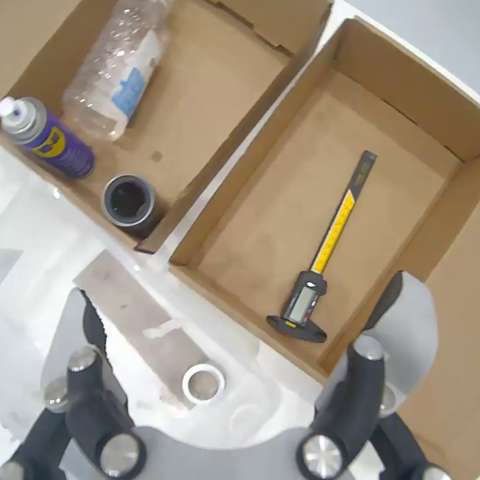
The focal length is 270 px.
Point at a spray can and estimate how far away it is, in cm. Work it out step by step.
Pixel: (49, 141)
Opposite edges: (2, 99), (85, 175)
Apparent size = √((85 - 2)² + (175 - 99)²) = 113 px
Actual size ≈ 10.5 cm
Distance = focal length · actual size / apparent size = 270 · 10.5 / 113 = 25.1 cm
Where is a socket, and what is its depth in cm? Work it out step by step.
Pixel: (129, 204)
Opposite edges: (116, 226), (147, 181)
Apparent size = √((147 - 116)² + (226 - 181)²) = 55 px
Actual size ≈ 5.1 cm
Distance = focal length · actual size / apparent size = 270 · 5.1 / 55 = 25.0 cm
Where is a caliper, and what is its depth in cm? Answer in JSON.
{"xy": [333, 239], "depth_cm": 30.8}
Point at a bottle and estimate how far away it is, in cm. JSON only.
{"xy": [117, 66], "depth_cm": 26.1}
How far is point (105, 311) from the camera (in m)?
0.323
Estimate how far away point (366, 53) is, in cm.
26.9
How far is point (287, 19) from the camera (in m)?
0.274
